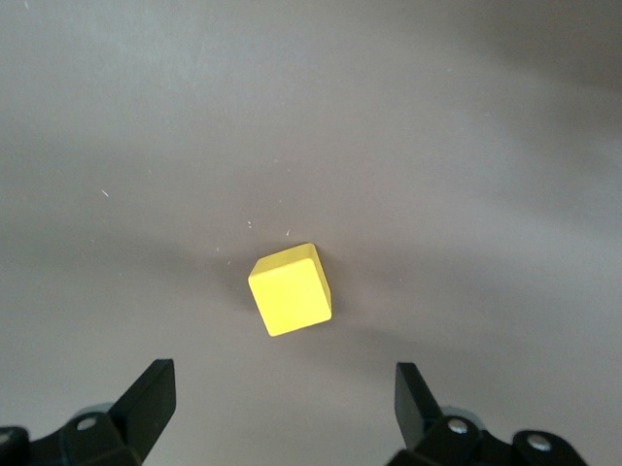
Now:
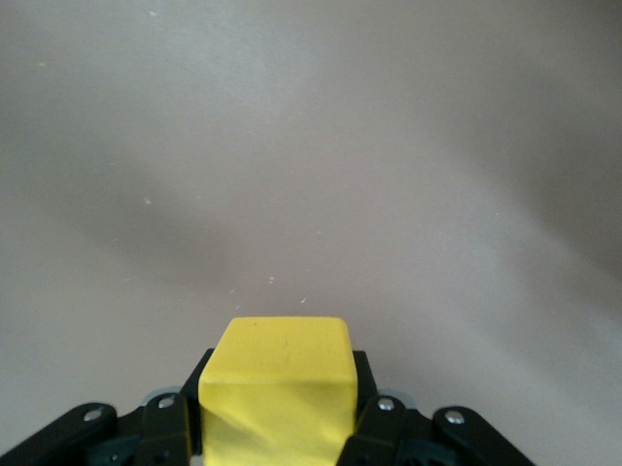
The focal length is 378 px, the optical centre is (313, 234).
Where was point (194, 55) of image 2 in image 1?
[84, 31]
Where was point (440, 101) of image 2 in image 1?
out of view
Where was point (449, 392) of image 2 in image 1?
[467, 271]
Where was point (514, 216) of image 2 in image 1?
[468, 65]
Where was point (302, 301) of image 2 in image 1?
[287, 234]
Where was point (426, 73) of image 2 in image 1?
out of view
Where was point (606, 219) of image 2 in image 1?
[572, 27]
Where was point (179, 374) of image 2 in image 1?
[203, 344]
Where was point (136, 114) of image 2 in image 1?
[58, 114]
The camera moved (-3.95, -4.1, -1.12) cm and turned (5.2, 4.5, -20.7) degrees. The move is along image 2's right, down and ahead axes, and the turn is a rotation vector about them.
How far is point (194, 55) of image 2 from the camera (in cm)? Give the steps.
Same point in image 1: (84, 31)
Lens distortion: small
Without the rotation = (84, 31) rotated by (-5.2, -4.5, 20.7) degrees = (137, -6)
Parallax in y = -6 - 55 = -61 px
Pixels from centre = -6 - 234 = -240 px
Depth = (focal length * move down - pixels from centre * move ahead) / parallax = (378 * (-4.1) - (-240) * (-1.12)) / (-61) = (-1549.8 - 268.8) / (-61) = -1818.6 / (-61) = 29.8 cm
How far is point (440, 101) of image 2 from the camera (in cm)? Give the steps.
Same point in image 1: out of view, so can't triangulate
Depth ≈ 29.7 cm
